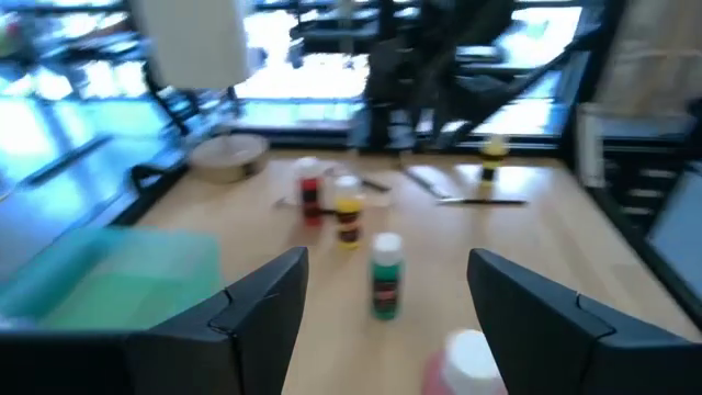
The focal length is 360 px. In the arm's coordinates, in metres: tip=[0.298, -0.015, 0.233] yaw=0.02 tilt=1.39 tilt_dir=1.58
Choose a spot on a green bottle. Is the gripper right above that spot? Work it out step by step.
Green bottle: at (385, 278)
Going straight down, the gripper lands: below the image
Gap right in the image ≈ 0.023 m
Gap up in the image ≈ 0.181 m
Image right, in the arm's axes = (cos(yaw), sin(yaw)) = (cos(0.02), sin(0.02)) = (1.000, 0.020)
Image up, in the arm's axes = (-sin(yaw), cos(yaw)) = (-0.020, 1.000)
Move = gap right × image right + gap up × image up = 0.023 × (1.000, 0.020) + 0.181 × (-0.020, 1.000) = (0.019, 0.181) m
Goal = tip + move = (0.298, -0.015) + (0.019, 0.181) = (0.317, 0.166) m
Length of the move = √(0.019² + 0.181²) = 0.182 m
Lined up (within 0.02 m)? 0.182 ≥ 0.02, so no
